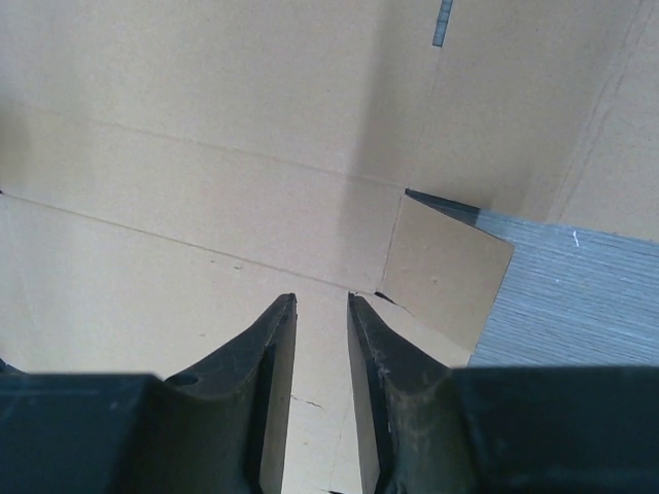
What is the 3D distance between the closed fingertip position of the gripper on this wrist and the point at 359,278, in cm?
7.2

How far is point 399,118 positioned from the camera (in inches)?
7.00

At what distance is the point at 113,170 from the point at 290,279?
0.400 ft

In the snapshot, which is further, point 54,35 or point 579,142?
point 54,35

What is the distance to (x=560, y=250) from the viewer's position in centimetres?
18.2

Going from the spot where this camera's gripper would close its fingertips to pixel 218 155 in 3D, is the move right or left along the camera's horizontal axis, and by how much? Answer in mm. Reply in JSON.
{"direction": "left", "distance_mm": 53}

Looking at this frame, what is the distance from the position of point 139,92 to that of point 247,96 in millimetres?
62

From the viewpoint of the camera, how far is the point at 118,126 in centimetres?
22.1

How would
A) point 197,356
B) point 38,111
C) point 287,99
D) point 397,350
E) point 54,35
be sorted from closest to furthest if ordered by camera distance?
point 397,350
point 287,99
point 54,35
point 38,111
point 197,356

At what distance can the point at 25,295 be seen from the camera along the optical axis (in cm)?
31.0

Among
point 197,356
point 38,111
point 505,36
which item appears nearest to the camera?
point 505,36

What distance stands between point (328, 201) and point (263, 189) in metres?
0.036

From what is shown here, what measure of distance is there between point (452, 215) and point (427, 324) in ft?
0.204

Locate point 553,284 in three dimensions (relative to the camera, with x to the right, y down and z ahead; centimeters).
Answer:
(10.9, 1.6, 19.0)

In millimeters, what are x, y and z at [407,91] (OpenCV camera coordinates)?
(36, -69, 172)

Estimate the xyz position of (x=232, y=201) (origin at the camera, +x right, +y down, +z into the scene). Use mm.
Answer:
(-50, -28, 220)

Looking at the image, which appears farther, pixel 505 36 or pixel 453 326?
pixel 453 326

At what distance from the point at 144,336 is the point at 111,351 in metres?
0.043

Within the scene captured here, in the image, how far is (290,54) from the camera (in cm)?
17.9

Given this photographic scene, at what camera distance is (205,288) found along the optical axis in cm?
25.3

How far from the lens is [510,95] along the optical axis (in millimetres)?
162

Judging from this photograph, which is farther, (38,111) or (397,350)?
(38,111)

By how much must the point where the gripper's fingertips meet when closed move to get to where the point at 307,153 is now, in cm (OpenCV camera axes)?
(-0.6, -6.5, 4.8)

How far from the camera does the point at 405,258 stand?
0.205 metres

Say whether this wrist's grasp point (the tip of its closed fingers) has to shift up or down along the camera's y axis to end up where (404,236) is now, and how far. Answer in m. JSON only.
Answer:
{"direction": "up", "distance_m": 0.026}

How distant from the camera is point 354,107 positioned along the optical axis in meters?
0.181

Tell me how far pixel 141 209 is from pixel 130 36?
0.304ft
